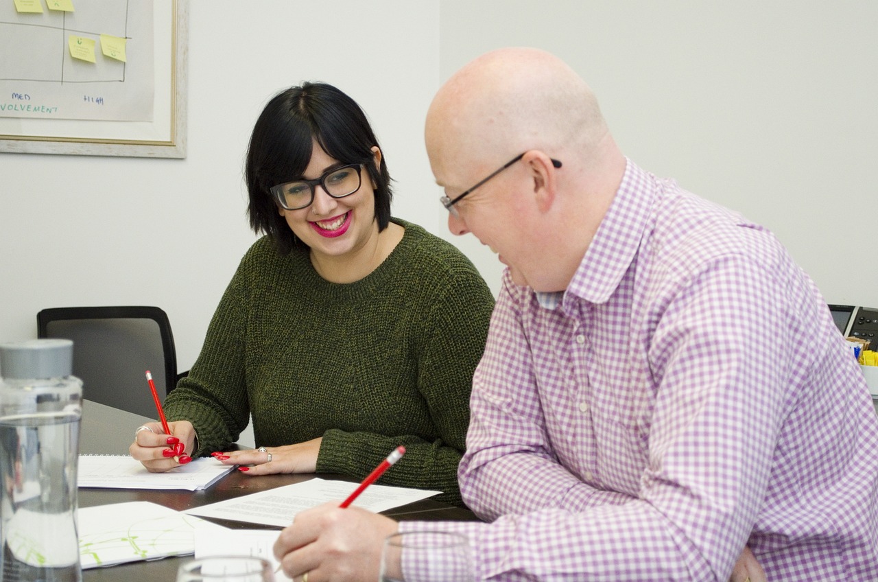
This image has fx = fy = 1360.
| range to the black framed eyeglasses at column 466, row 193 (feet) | 5.0 |
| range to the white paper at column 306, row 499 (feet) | 5.6 |
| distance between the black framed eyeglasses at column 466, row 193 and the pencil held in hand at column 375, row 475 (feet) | 1.2 |
